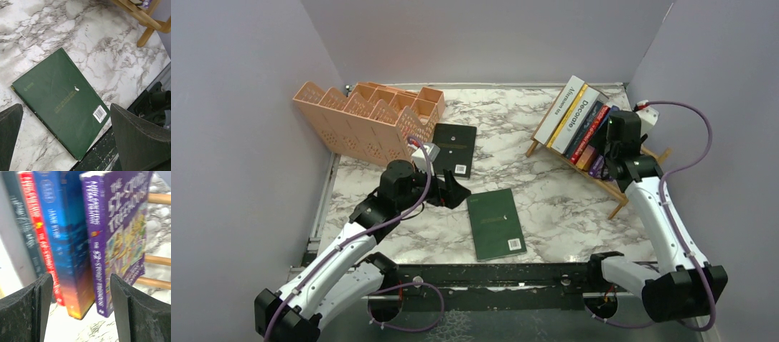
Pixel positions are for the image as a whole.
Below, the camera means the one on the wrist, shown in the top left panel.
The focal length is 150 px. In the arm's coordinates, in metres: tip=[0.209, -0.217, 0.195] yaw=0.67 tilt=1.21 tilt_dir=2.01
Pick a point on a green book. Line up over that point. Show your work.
Green book: pixel (61, 103)
Spot straight below the gripper: (20, 119)
Gap right in the image ≈ 0.083 m
Gap up in the image ≈ 0.035 m
Image right, in the arm's axes = (cos(yaw), sin(yaw)) = (cos(0.67), sin(0.67)) = (0.784, 0.621)
Image up, in the arm's axes = (-sin(yaw), cos(yaw)) = (-0.621, 0.784)
Move = gap right × image right + gap up × image up = 0.083 × (0.784, 0.621) + 0.035 × (-0.621, 0.784) = (0.043, 0.079) m
Goal = tip + move = (0.209, -0.217) + (0.043, 0.079) = (0.252, -0.138) m
Distance to move = √(0.043² + 0.079²) = 0.090 m
Lined up to begin with (within 0.02 m)? 0.090 ≥ 0.02, so no
